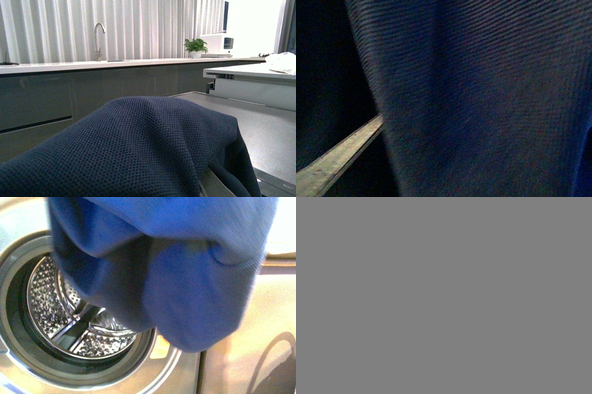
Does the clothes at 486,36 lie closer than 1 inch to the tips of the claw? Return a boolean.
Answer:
false
